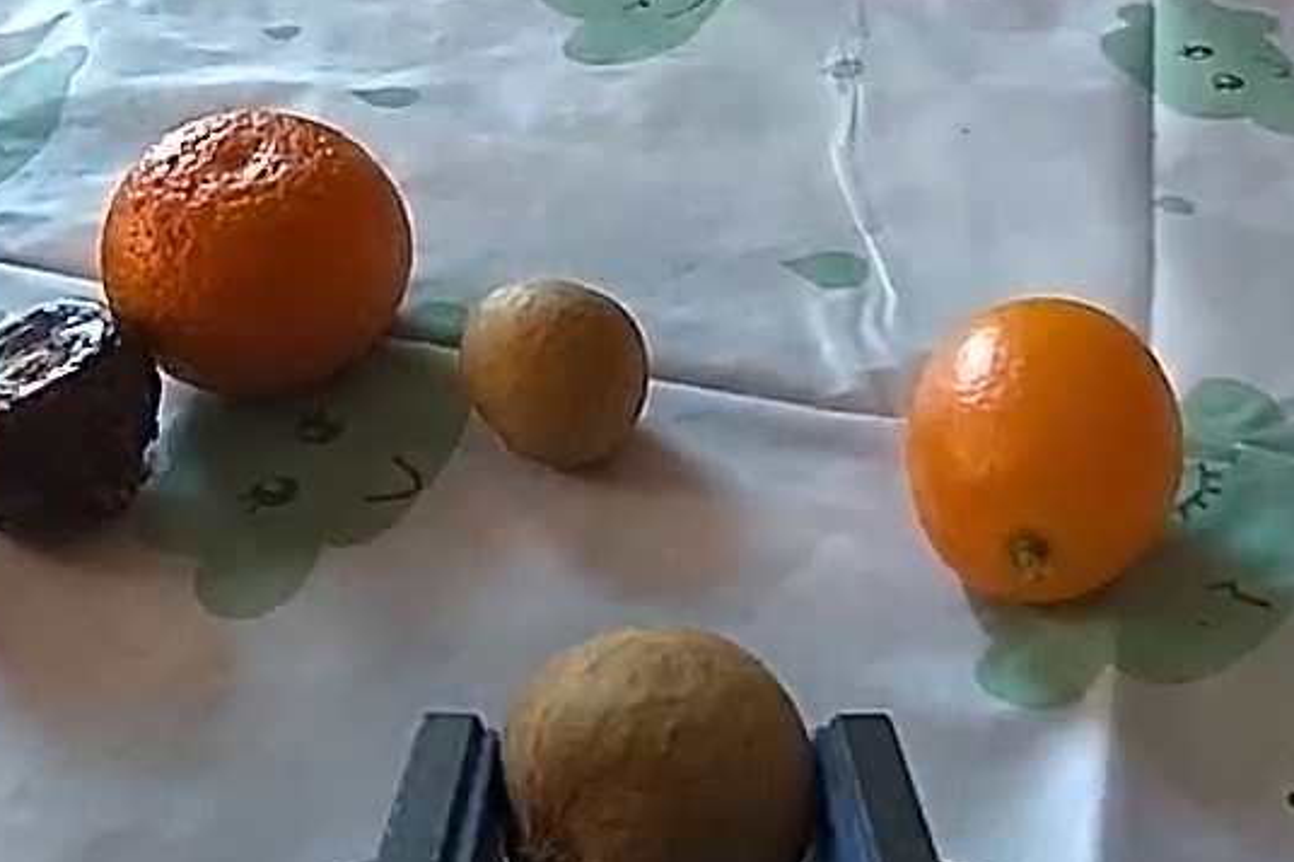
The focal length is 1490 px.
d(the small brown fruit located at column 549, row 353, the small orange located at column 1046, row 440) - 0.067 m.
spatial distance the round brown fruit located at column 655, row 756 to the dark wrinkled fruit located at column 39, row 428 - 0.114 m.
distant one of the small orange located at column 1046, row 440, the small brown fruit located at column 549, row 353 - The small brown fruit.
the small brown fruit located at column 549, row 353 width (real) - 0.025 m.
